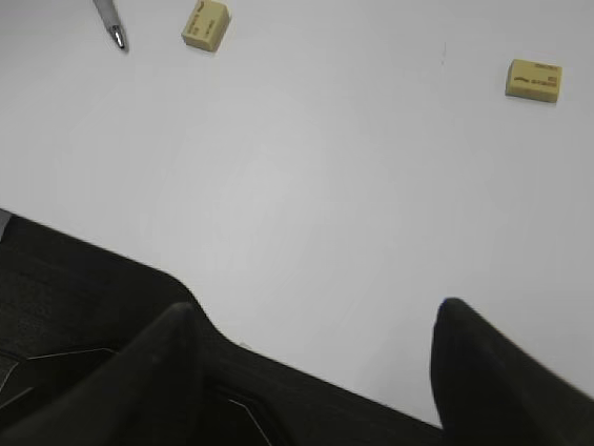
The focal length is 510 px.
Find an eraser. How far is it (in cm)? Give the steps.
Pixel: (536, 81)
Edges: (508, 76), (559, 85)
Size in pixels = √((559 - 508)² + (85 - 76)²) = 52 px
Physical size ≈ 3.3 cm
Distance = focal length · physical size / size in pixels = 510 · 3.3 / 52 = 32.4 cm
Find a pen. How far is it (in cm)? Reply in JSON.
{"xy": [116, 28], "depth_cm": 36.1}
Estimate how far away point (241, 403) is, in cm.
90.1
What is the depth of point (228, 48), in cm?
36.3
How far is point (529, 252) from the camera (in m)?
0.32
